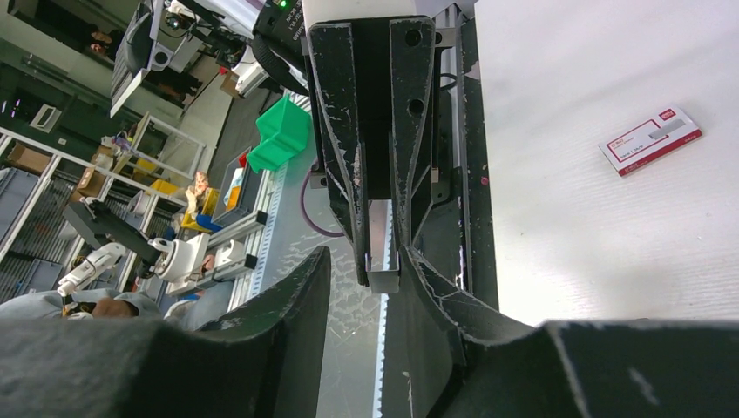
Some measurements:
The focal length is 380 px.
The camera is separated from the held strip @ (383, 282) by 15.9cm.
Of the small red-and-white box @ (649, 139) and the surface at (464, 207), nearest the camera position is the small red-and-white box @ (649, 139).
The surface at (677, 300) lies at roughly 29.3cm from the camera.
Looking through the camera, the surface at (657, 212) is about 32.7cm away.
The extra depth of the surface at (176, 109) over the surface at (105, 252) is 410.6cm.
